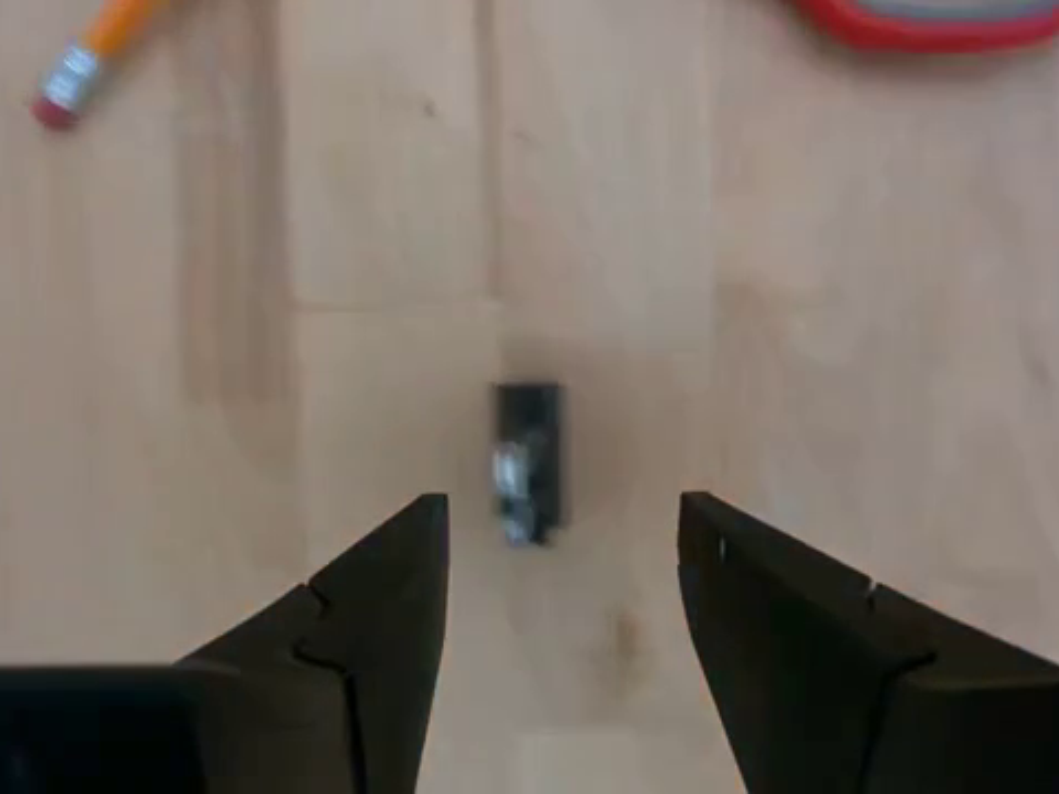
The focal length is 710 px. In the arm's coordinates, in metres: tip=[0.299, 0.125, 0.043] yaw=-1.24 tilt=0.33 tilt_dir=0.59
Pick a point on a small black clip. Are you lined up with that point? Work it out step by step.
Small black clip: pixel (530, 462)
Where the gripper would land: (555, 476)
Offset right in the picture ≈ -0.006 m
Offset up in the picture ≈ 0.003 m
Picture right, in the arm's axes = (cos(yaw), sin(yaw)) = (cos(-1.24), sin(-1.24)) = (0.325, -0.946)
Picture up, in the arm's axes = (-sin(yaw), cos(yaw)) = (0.946, 0.325)
Move = offset right · picture right + offset up · picture up = -0.006 · (0.325, -0.946) + 0.003 · (0.946, 0.325) = (0.001, 0.007) m
Target = tip + move = (0.299, 0.125) + (0.001, 0.007) = (0.300, 0.132) m
Length of the move = √(0.001² + 0.007²) = 0.007 m
Lined up (within 0.02 m)? 0.007 < 0.02, so yes
